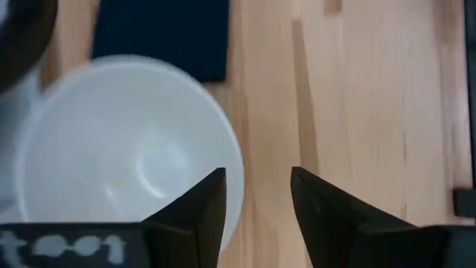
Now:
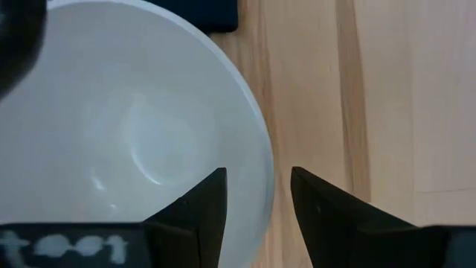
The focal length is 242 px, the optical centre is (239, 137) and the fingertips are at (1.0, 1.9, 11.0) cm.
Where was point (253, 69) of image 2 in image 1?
[235, 111]
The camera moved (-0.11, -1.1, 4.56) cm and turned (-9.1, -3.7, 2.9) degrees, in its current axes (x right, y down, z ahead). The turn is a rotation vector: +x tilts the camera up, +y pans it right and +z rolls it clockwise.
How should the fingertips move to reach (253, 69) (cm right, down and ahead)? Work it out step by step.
Same point in image 1: (235, 111)
Lens distortion: small
Corrected for the turn = (235, 111) rotated by (9.1, 3.7, -2.9) degrees = (248, 71)
Disparity in x = 248 − 253 = -5 px, too small to triangulate
Estimated depth ≈ 16.2 cm
Right of the camera = (x − centre x) × depth / focal length = (253 − 239) × 16.2 / 242 = 0.9 cm
Down from the camera = (y − centre y) × depth / focal length = (69 − 137) × 16.2 / 242 = -4.6 cm
Offset = (right, down, depth) − fingertips = (0.9, -4.6, 16.2) − (1.0, 1.9, 11.0) = (-0.1, -6.5, 5.2) cm
If I closed now, would that point be between the fingertips? no
